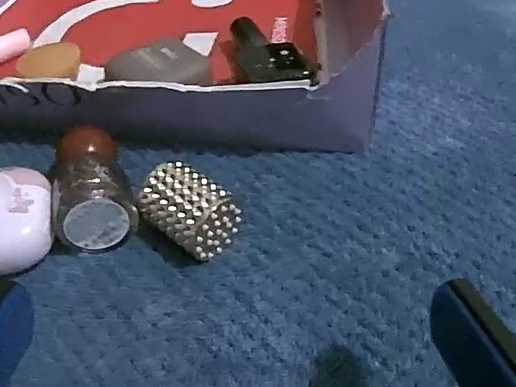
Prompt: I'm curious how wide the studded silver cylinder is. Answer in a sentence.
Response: It measures about 2.5 centimeters.

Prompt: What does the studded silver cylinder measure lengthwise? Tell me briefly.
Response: Somewhere around 3.7 centimeters.

